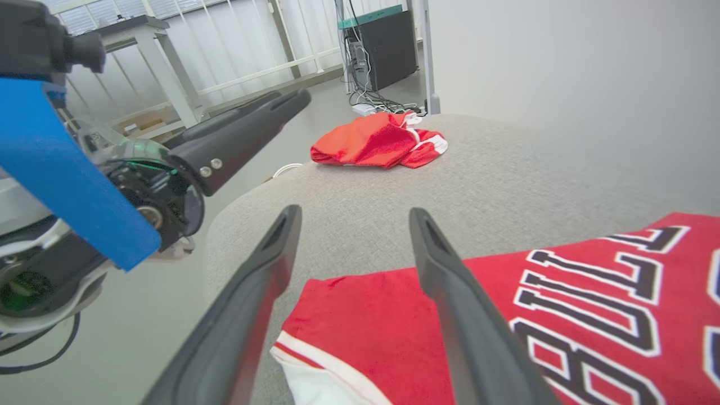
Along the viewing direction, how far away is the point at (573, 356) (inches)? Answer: 4.8 inches.
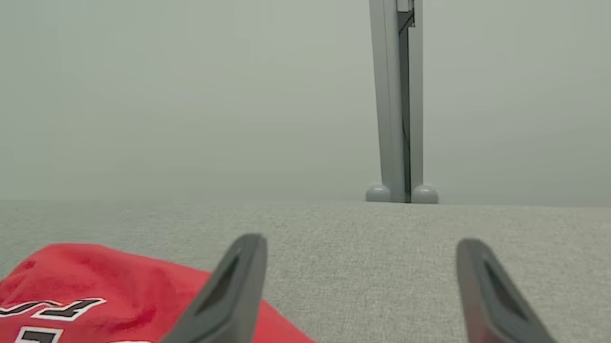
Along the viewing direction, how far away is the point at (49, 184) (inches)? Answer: 36.6 inches.
